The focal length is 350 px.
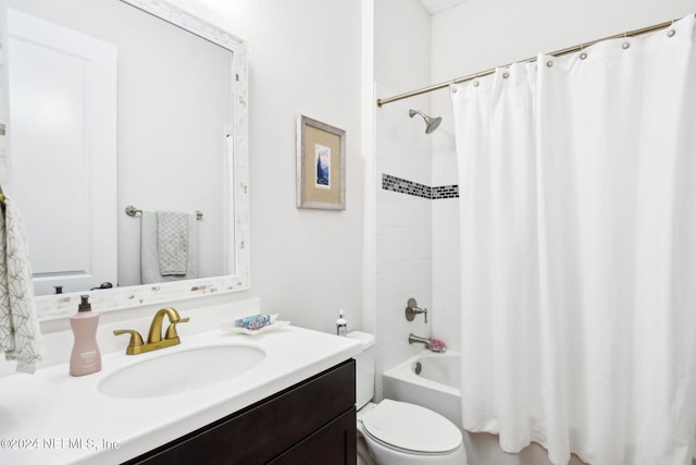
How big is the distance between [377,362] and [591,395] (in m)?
0.93

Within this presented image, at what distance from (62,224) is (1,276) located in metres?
0.30

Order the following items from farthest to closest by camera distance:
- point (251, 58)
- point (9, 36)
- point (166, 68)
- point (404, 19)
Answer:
point (404, 19), point (251, 58), point (166, 68), point (9, 36)

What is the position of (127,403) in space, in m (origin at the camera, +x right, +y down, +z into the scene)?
(-0.39, 0.30, 0.62)

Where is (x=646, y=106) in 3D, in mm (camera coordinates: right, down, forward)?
(1102, -466, 1302)

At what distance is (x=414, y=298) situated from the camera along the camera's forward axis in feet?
7.22

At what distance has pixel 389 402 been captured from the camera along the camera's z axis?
164 centimetres

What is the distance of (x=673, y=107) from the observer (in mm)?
1234

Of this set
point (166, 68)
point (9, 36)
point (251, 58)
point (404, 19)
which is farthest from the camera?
point (404, 19)

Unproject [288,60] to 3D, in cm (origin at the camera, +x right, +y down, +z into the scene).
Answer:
(-24, -69, 142)

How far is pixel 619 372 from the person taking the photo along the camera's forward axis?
4.33ft

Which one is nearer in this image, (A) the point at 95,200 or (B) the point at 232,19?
(A) the point at 95,200

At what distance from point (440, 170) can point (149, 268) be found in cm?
192

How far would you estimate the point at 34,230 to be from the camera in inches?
31.6

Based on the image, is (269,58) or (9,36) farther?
(269,58)

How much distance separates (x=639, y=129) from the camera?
4.33 ft

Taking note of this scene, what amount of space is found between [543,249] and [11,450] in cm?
157

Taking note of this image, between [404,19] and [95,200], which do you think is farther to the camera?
[404,19]

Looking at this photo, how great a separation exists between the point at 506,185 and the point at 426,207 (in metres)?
0.85

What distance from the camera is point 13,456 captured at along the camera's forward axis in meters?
0.47

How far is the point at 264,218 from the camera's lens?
132 centimetres

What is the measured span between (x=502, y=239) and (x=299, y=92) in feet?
3.48

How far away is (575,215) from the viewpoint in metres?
1.43
